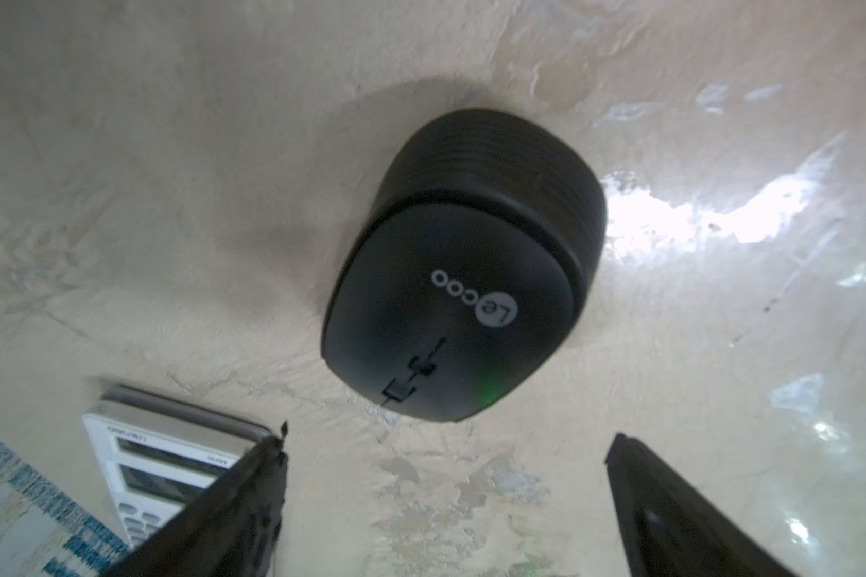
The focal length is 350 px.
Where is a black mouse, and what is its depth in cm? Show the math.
Pixel: (458, 297)
Edge pixels: (367, 224), (576, 319)
Size in pixels = √((576 - 367)² + (319 - 224)²) = 230 px
True size ≈ 5.1 cm
Distance from the camera = focal length · true size / size in pixels = 350 · 5.1 / 230 = 7.8 cm
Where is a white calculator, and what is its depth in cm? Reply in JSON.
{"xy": [167, 444], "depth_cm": 14.5}
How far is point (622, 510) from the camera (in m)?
0.094
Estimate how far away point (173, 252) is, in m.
0.114
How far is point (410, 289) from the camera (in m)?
0.079
